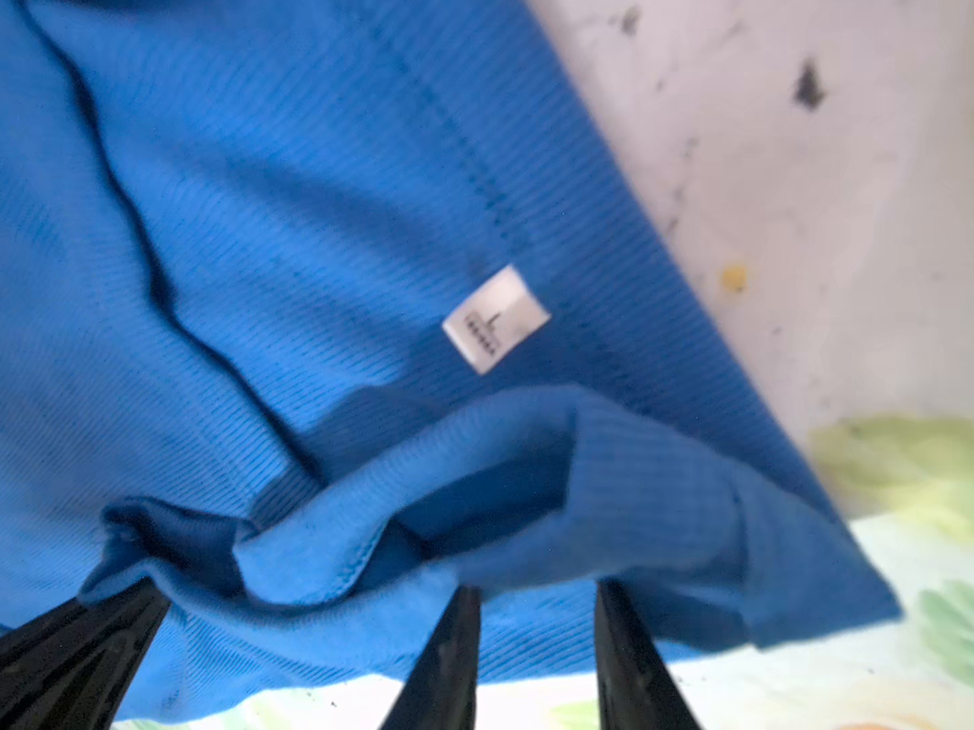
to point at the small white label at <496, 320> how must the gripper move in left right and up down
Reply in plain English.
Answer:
I'd say 0.007 m to the left and 0.054 m up.
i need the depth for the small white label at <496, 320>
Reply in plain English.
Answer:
Close to 0.082 m.
